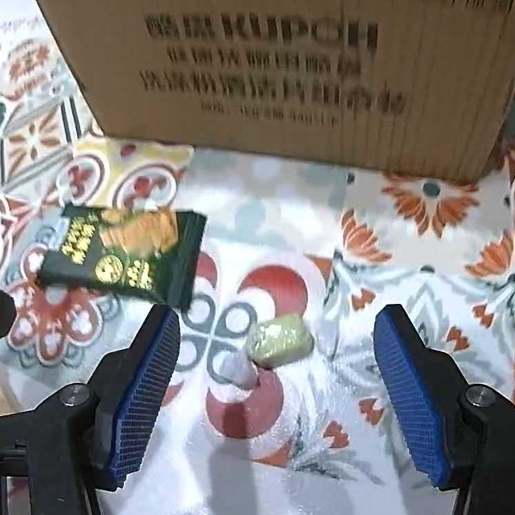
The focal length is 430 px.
> Roughly how long would you say the small pale green sweet is?
Approximately 0.028 m.
> Given the small pale green sweet and the large brown cardboard box, return the one closer to the camera.
The large brown cardboard box.
